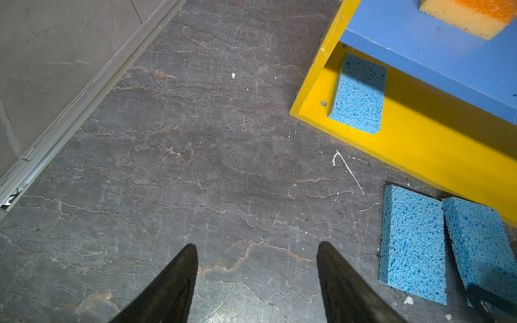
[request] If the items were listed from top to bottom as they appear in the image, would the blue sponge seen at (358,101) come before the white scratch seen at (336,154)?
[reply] yes
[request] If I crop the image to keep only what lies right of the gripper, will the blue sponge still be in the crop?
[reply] yes
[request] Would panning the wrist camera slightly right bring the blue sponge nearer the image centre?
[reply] yes
